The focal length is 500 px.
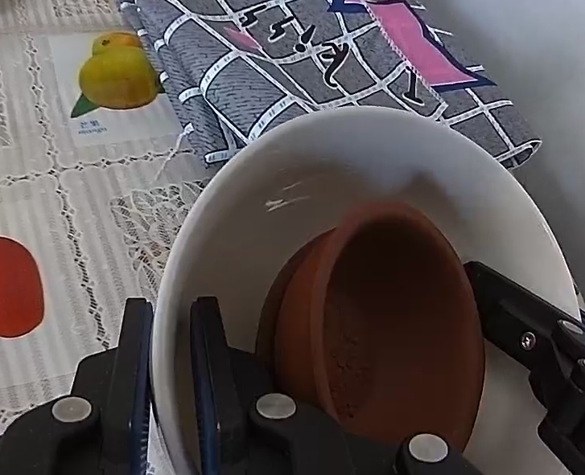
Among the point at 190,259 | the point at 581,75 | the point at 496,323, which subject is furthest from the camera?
the point at 581,75

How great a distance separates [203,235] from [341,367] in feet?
0.200

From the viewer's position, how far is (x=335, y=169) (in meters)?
0.133

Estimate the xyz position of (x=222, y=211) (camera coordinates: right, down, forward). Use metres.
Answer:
(-0.015, -0.006, 0.106)

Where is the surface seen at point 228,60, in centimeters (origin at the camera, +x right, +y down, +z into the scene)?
(-3.3, -9.6, 25.5)

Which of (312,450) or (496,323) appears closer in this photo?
(312,450)

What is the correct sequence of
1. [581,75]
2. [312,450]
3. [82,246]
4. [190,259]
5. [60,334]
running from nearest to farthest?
[312,450] → [190,259] → [60,334] → [82,246] → [581,75]

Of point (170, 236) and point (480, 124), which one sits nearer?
point (170, 236)

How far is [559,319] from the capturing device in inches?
4.91

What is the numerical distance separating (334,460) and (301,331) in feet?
0.101

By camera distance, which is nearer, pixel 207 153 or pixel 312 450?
pixel 312 450

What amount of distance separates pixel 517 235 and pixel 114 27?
0.969 ft

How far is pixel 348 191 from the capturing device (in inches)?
5.48

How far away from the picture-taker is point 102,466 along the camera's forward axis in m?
0.067

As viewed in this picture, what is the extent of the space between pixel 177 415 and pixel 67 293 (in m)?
0.156

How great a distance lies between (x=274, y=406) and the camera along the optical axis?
0.269 feet

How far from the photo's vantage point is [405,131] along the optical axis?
13.0 cm

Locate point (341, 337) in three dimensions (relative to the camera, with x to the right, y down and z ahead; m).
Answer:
(0.015, 0.028, 0.139)

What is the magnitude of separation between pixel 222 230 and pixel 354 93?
0.775 feet

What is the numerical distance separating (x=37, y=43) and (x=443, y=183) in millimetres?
270

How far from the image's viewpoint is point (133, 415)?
0.076m

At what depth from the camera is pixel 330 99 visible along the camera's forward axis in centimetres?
30.3

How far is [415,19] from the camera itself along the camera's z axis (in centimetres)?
38.0
